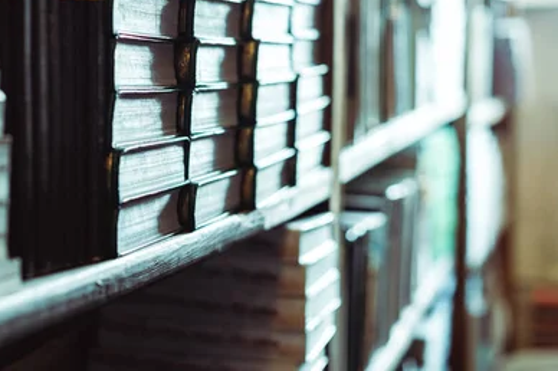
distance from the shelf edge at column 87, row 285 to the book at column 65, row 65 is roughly 0.6 feet
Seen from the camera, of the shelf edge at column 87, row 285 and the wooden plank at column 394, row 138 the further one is the wooden plank.
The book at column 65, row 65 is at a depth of 4.0 feet.
